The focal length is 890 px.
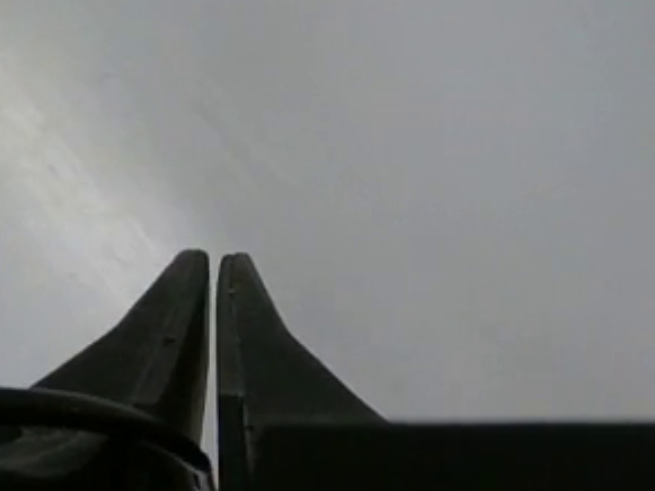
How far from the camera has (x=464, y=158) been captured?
40.1 cm

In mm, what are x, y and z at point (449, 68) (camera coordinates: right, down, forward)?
(56, -82, 409)

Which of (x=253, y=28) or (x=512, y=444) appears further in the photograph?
(x=253, y=28)

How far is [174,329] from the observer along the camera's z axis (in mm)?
105

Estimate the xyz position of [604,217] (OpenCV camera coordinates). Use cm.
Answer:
(12.2, -1.3, 40.5)

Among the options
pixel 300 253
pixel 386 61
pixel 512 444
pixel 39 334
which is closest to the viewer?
pixel 512 444

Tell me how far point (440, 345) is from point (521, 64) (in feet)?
0.451

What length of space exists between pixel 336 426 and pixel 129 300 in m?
0.341

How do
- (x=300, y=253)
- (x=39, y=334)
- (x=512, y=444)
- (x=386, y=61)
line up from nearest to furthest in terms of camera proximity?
(x=512, y=444) < (x=39, y=334) < (x=300, y=253) < (x=386, y=61)

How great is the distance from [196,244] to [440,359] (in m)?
0.112

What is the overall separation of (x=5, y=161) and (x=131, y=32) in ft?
0.265

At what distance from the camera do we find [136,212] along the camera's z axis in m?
0.373

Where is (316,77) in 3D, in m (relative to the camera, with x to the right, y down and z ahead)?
(-0.005, -0.076, 0.398)

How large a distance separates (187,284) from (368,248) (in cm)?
26.4

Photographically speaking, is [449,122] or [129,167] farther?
[449,122]

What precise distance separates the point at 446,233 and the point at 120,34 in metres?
0.170

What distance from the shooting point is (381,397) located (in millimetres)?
373

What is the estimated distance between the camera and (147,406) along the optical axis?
0.275 feet

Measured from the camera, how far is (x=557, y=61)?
0.419 metres

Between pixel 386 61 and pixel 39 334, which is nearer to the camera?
pixel 39 334

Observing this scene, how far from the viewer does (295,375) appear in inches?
3.64

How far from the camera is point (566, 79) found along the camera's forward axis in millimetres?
417

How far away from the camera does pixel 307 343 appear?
14.68 inches
